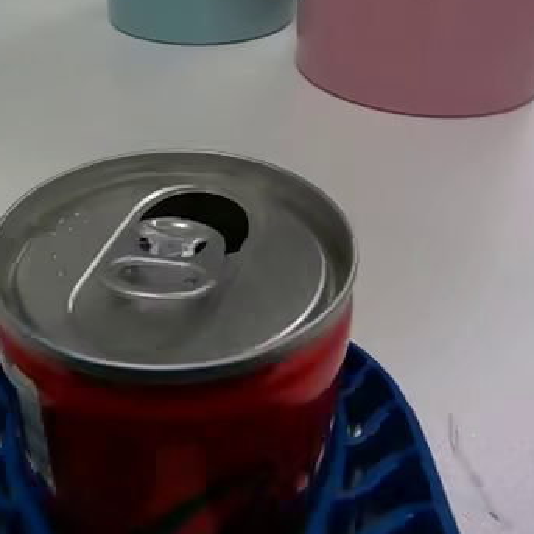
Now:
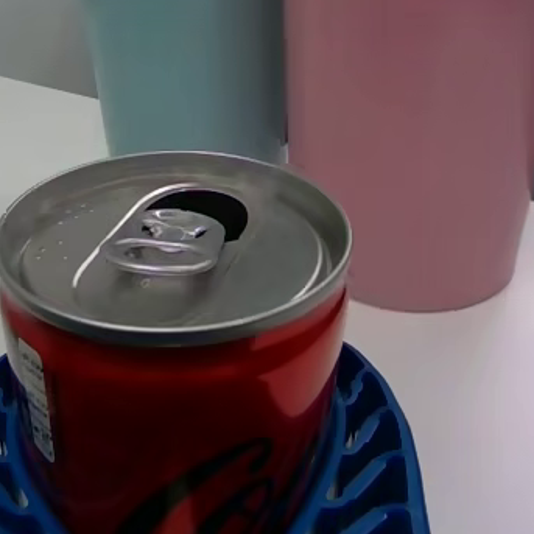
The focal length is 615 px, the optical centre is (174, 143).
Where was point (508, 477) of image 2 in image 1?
[528, 243]
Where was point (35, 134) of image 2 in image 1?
out of view
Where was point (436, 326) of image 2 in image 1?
[452, 128]
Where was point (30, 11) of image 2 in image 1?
out of view
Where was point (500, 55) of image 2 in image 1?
out of view
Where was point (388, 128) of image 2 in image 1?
out of view
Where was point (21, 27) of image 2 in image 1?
out of view
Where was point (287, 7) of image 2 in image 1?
out of view
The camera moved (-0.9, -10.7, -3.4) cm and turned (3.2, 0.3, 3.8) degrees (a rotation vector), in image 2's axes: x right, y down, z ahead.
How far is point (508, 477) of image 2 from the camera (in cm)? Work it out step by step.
Match in image 1: (528, 243)
Lens distortion: too large to triangulate
Estimated depth ≈ 27.4 cm
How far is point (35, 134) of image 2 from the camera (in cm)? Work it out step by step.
Match in image 1: out of view, so can't triangulate
Estimated depth ≈ 64.2 cm
